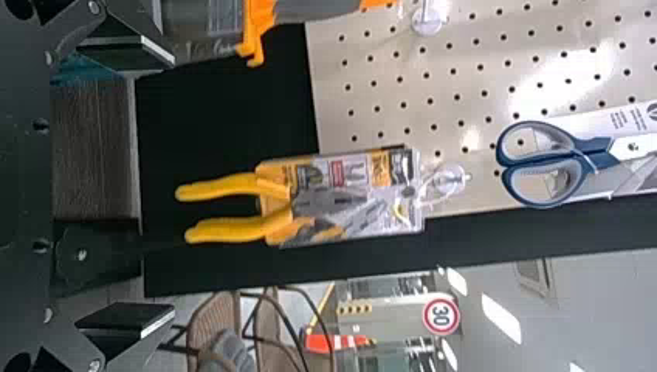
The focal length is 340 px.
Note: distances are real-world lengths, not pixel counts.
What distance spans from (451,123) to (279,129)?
0.206 meters

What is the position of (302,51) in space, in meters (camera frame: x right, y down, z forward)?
(-0.039, -0.168, 0.425)

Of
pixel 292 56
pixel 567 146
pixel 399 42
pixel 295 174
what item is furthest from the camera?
pixel 292 56

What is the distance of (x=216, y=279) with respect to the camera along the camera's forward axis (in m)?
0.439

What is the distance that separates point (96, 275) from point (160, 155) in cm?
16.3

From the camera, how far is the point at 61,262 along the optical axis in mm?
329

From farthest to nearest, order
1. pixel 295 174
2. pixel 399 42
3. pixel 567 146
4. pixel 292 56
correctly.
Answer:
pixel 292 56 > pixel 399 42 > pixel 567 146 > pixel 295 174

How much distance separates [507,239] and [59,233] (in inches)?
19.00

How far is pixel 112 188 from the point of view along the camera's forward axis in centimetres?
42.1

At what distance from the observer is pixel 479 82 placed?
36.5 cm

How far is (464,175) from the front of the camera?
0.355 m

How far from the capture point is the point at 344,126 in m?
0.376

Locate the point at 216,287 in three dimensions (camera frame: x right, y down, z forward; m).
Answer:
(-0.154, 0.135, 0.439)

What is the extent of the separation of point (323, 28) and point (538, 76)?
242mm

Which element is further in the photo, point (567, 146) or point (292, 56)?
point (292, 56)

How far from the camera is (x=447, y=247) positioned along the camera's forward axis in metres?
0.401

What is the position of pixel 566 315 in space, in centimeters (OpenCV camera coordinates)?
(153.1, 86.4, 219.6)

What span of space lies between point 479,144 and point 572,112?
0.337 ft

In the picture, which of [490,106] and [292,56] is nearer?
[490,106]

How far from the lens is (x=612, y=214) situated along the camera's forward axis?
37.9 centimetres

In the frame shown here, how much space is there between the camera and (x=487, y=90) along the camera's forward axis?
1.192 ft

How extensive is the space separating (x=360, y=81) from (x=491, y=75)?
0.469ft

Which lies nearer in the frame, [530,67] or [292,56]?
[530,67]
